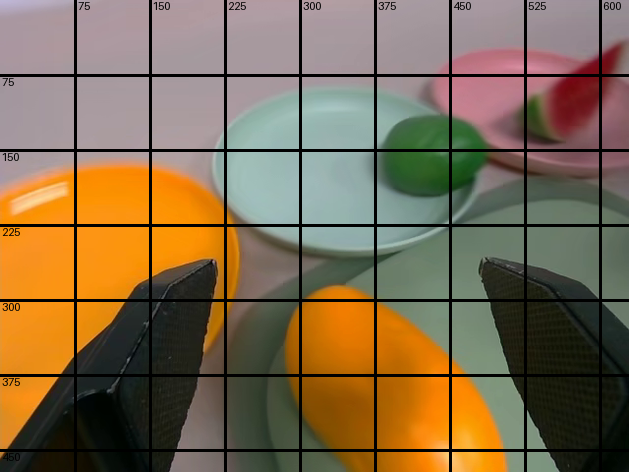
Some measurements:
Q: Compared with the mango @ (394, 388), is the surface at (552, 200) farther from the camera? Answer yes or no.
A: Yes.
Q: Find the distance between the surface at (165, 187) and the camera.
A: About 27.6 centimeters.
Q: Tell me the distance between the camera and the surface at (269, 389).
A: About 19.3 centimeters.
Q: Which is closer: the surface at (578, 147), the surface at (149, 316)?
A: The surface at (149, 316).
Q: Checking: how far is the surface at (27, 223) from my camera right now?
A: About 26.0 centimeters.
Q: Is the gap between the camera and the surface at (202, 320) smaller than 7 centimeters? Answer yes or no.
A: No.
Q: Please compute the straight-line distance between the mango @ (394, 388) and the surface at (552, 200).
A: About 22.0 centimeters.
